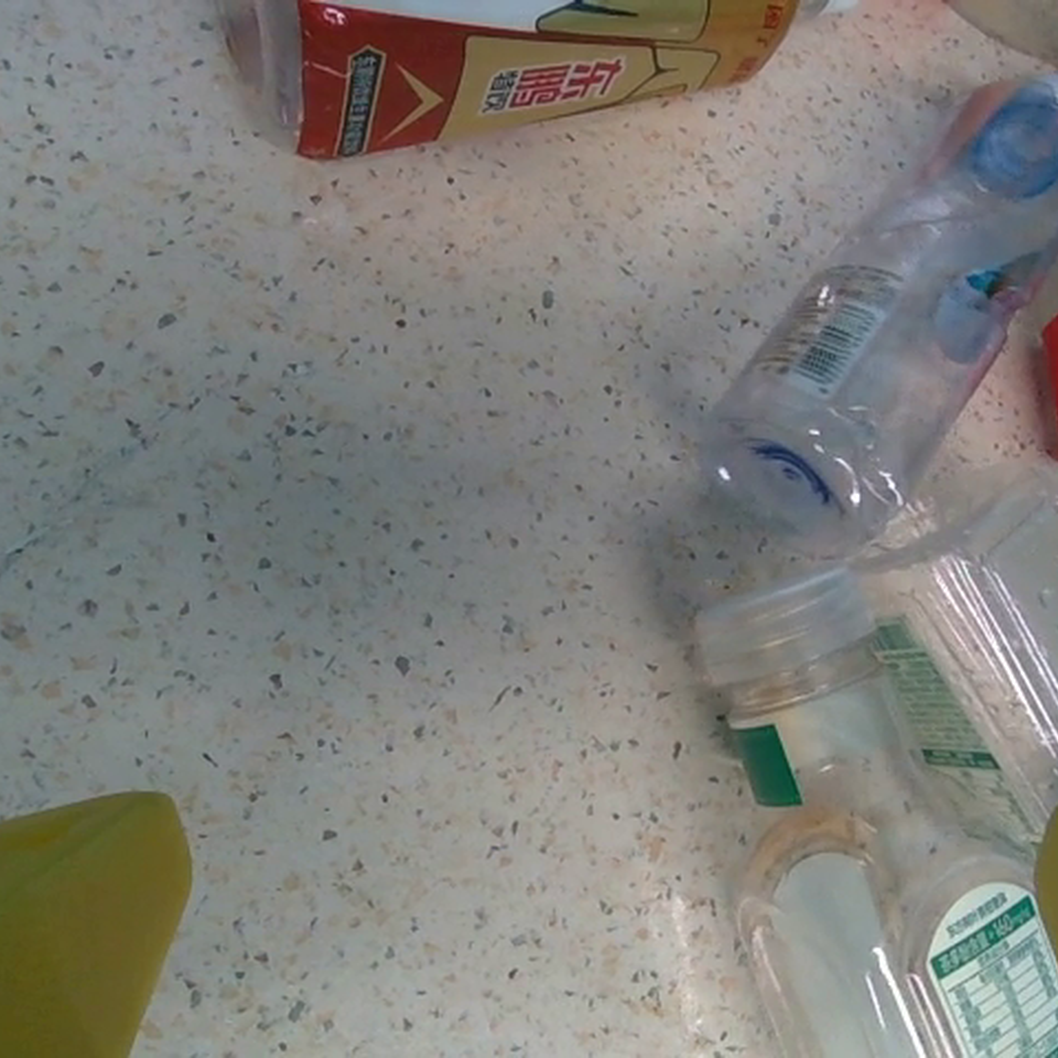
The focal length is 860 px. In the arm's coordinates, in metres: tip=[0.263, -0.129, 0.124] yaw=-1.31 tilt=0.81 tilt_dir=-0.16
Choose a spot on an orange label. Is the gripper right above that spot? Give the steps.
Orange label: pixel (400, 76)
Spot straight below the gripper: (415, 792)
Error right in the picture ≈ -0.019 m
Error up in the picture ≈ 0.152 m
Picture right, in the arm's axes = (cos(yaw), sin(yaw)) = (cos(-1.31), sin(-1.31)) = (0.258, -0.966)
Picture up, in the arm's axes = (-sin(yaw), cos(yaw)) = (0.966, 0.258)
Move = error right × picture right + error up × picture up = -0.019 × (0.258, -0.966) + 0.152 × (0.966, 0.258) = (0.142, 0.058) m
Goal = tip + move = (0.263, -0.129) + (0.142, 0.058) = (0.405, -0.071) m
Distance to move = √(0.142² + 0.058²) = 0.153 m
Lined up (within 0.02 m)? 0.153 ≥ 0.02, so no
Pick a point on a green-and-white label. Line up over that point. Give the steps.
Green-and-white label: pixel (953, 748)
Spot straight below the gripper: (415, 792)
Error right in the picture ≈ 0.126 m
Error up in the picture ≈ 0.010 m
Picture right, in the arm's axes = (cos(yaw), sin(yaw)) = (cos(-1.31), sin(-1.31)) = (0.258, -0.966)
Picture up, in the arm's axes = (-sin(yaw), cos(yaw)) = (0.966, 0.258)
Move = error right × picture right + error up × picture up = 0.126 × (0.258, -0.966) + 0.010 × (0.966, 0.258) = (0.042, -0.119) m
Goal = tip + move = (0.263, -0.129) + (0.042, -0.119) = (0.305, -0.248) m
Distance to move = √(0.042² + (-0.119)²) = 0.126 m
Already lined up (within 0.02 m)? 0.126 ≥ 0.02, so no
